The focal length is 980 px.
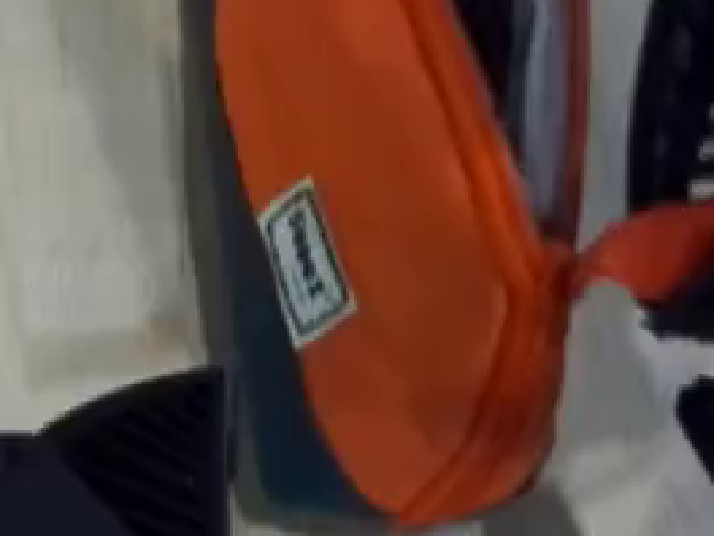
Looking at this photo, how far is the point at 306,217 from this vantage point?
0.802 feet

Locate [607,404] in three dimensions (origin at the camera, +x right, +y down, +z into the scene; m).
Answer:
(0.076, 0.042, 0.311)

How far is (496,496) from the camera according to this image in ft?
0.75

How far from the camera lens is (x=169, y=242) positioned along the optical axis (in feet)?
0.97

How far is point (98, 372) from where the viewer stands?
0.887 ft

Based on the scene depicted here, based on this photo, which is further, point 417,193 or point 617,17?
point 617,17

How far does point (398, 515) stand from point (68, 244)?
12.7 cm

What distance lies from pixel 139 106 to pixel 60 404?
4.07 inches

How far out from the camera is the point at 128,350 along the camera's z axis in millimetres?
276

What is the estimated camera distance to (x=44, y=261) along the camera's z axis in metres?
0.28

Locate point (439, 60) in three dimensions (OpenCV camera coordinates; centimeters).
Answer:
(1.7, -4.4, 21.7)

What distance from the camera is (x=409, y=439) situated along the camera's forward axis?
8.80 inches

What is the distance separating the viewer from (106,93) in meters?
0.31

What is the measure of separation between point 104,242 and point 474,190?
128mm

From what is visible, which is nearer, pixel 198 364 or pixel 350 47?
pixel 350 47

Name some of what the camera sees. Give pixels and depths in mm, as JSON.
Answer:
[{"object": "bag", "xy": [390, 250], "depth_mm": 223}]

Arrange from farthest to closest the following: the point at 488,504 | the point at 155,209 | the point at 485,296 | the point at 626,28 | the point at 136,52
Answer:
the point at 626,28
the point at 136,52
the point at 155,209
the point at 488,504
the point at 485,296

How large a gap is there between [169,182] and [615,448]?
15.8cm
